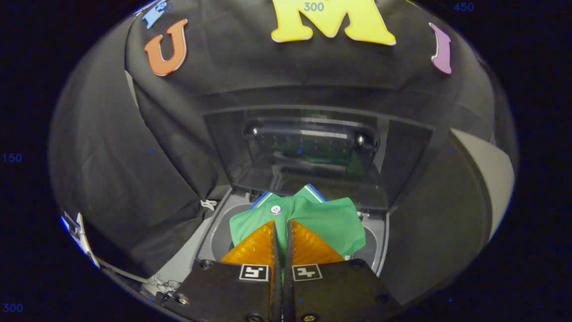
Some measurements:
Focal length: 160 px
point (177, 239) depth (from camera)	0.842 meters
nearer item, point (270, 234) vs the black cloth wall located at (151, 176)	point (270, 234)
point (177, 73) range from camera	0.455 meters
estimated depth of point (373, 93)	0.412 meters
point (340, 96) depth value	0.454 meters
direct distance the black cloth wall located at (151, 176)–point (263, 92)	0.869 meters
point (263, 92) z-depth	0.496 meters
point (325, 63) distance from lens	0.379 meters
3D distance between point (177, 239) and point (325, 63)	1.478 meters
